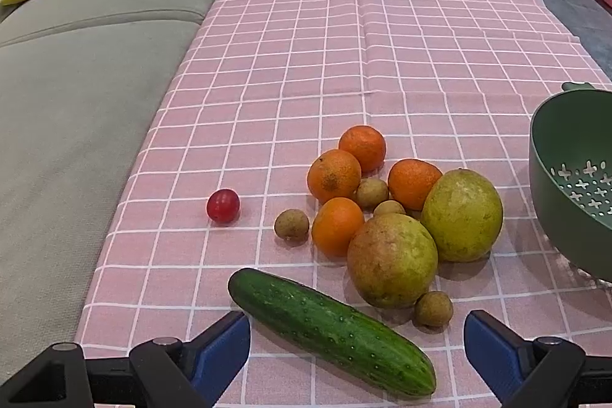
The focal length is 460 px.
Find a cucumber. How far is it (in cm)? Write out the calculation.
Pixel: (328, 327)
Edges: (320, 356), (347, 305)
Span in pixels = √((347 − 320)² + (356 − 305)²) = 58 px
True span ≈ 3.6 cm
Distance = focal length × true span / span in pixels = 460 × 3.6 / 58 = 28.6 cm
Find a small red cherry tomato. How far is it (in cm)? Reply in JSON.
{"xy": [225, 205], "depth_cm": 37.3}
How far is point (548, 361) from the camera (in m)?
0.089
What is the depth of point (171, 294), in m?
0.335
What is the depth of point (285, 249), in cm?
36.4
